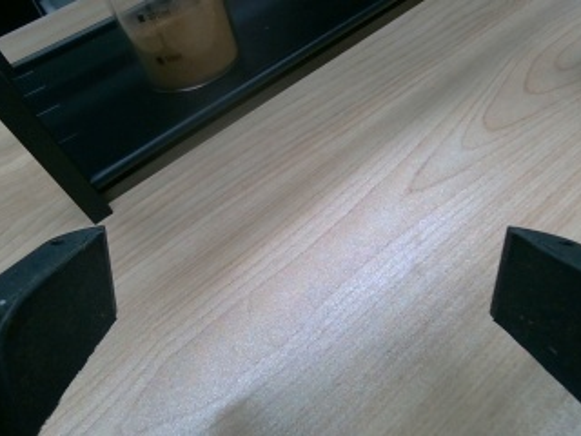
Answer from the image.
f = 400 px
the surface at [260, 115] distance to camera (metres)	0.180
point-to-point distance the surface at [242, 209]–the surface at [260, 115] (metres)	0.058
depth reading for the surface at [242, 209] (metres)	0.143
the surface at [518, 39] depth estimate (metres)	0.181
depth to the surface at [502, 79] (metres)	0.164
the surface at [472, 124] depth estimate (metres)	0.149
point-to-point distance the surface at [518, 39]–the surface at [472, 124] (metres)	0.064
the surface at [155, 231] z distance from camera (metres)	0.144
